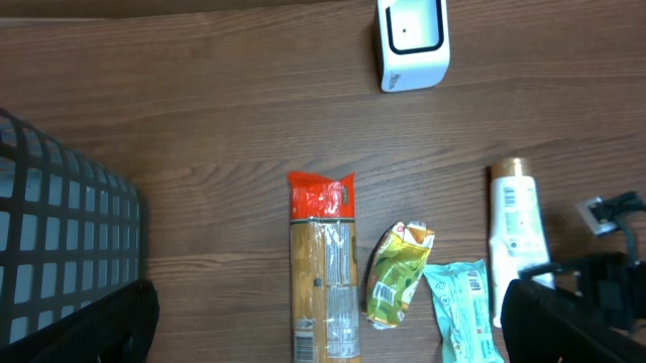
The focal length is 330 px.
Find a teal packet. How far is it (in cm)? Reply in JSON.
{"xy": [456, 278], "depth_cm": 41.6}
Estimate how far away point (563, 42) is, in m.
0.50
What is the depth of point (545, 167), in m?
0.46
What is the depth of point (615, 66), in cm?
48.9
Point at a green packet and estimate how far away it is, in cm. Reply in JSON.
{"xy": [405, 246], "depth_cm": 40.6}
